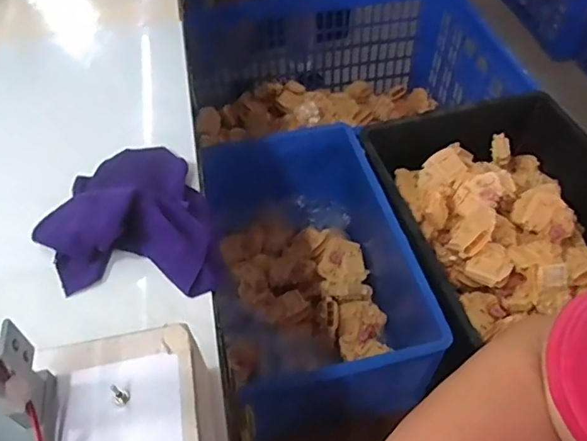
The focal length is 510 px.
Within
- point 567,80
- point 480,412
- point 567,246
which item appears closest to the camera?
point 480,412

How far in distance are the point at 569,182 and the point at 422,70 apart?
2.672ft

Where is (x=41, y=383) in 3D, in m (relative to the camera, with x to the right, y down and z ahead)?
(-0.146, 0.095, 0.284)

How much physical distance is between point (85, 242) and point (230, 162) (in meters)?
0.651

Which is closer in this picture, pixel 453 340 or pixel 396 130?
pixel 453 340

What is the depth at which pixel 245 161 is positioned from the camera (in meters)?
1.065

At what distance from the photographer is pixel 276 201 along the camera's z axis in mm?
1097

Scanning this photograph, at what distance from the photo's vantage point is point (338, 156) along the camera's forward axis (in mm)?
1062

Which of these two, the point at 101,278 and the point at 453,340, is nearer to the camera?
the point at 101,278

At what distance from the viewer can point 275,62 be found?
166.6cm

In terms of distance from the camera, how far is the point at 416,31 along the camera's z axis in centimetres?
162.3

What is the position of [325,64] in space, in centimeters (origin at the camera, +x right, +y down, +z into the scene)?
(10.1, -48.3, 166.4)

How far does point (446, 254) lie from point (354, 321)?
0.212 meters

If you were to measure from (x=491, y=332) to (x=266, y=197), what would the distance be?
0.525 m

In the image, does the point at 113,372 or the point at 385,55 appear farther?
the point at 385,55

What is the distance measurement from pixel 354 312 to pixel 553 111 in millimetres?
562

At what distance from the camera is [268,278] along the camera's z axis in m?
1.009

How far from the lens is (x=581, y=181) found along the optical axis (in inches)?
39.09

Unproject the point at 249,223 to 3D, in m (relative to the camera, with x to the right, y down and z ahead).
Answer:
(-0.096, 0.009, 1.097)

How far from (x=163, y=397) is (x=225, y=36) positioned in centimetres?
157.6

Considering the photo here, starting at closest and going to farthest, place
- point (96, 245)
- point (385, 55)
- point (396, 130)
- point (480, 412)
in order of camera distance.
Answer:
point (480, 412)
point (96, 245)
point (396, 130)
point (385, 55)

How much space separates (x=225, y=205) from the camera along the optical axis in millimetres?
1080

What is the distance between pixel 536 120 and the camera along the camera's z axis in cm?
103.6
